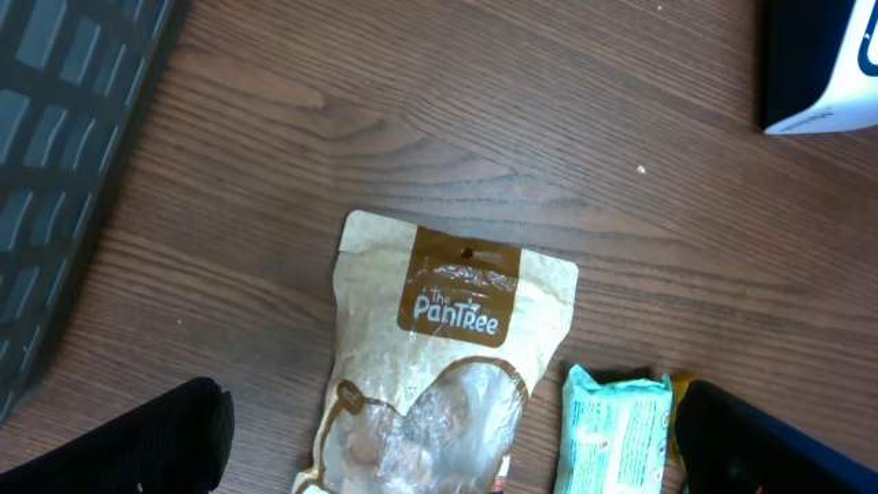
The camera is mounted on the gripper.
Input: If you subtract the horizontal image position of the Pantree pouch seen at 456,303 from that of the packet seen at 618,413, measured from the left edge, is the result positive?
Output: Yes
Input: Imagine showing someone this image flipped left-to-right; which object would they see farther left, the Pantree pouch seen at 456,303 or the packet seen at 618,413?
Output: The packet
